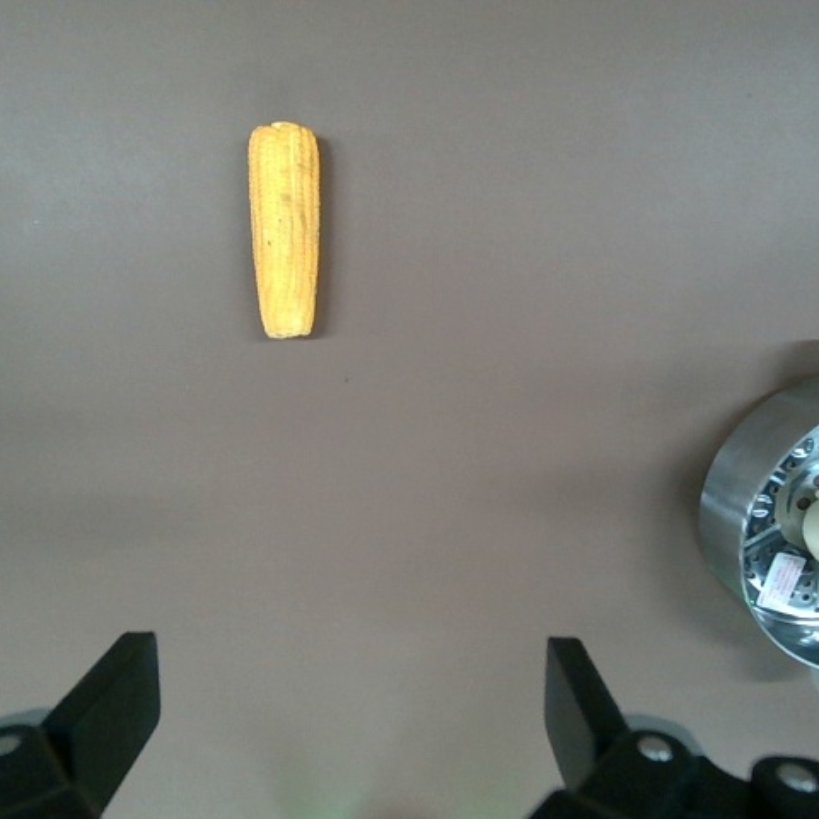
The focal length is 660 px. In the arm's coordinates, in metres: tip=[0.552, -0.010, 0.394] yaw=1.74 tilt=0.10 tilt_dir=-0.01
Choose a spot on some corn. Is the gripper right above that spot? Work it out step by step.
Corn: pixel (285, 209)
Going straight down, the gripper lands at: (392, 380)
Error right in the picture ≈ -0.075 m
Error up in the picture ≈ 0.135 m
Picture right, in the arm's axes = (cos(yaw), sin(yaw)) = (cos(1.74), sin(1.74)) = (-0.168, 0.986)
Picture up, in the arm's axes = (-sin(yaw), cos(yaw)) = (-0.986, -0.168)
Move = error right * picture right + error up * picture up = -0.075 * (-0.168, 0.986) + 0.135 * (-0.986, -0.168) = (-0.121, -0.097) m
Goal = tip + move = (0.552, -0.010) + (-0.121, -0.097) = (0.431, -0.107) m
Distance to move = sqrt((-0.121)^2 + (-0.097)^2) = 0.155 m
Lined up (within 0.02 m)? 0.155 >= 0.02, so no
